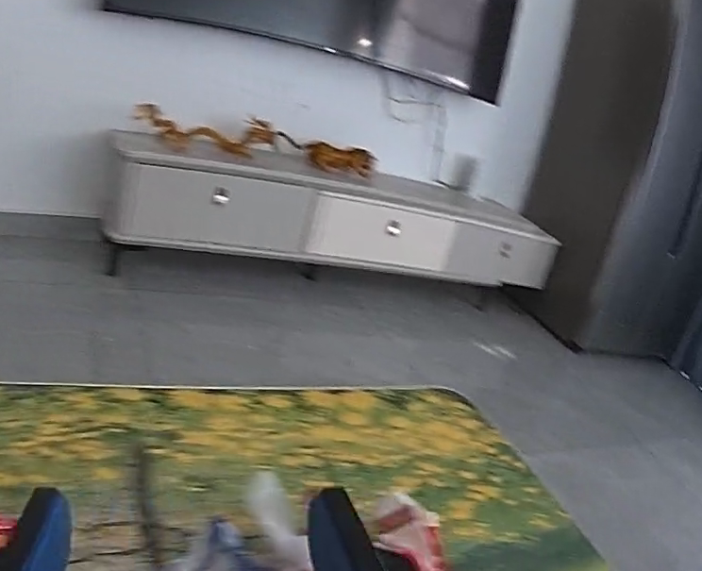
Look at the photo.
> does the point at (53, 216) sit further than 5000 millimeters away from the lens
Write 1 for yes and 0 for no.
0
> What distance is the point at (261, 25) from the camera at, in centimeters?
180.0 centimeters
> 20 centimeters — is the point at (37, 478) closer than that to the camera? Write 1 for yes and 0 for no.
0
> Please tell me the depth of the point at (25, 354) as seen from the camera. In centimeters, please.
120.9 centimeters
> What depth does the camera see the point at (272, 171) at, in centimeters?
179.1 centimeters
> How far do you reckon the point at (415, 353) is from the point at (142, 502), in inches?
60.3 inches
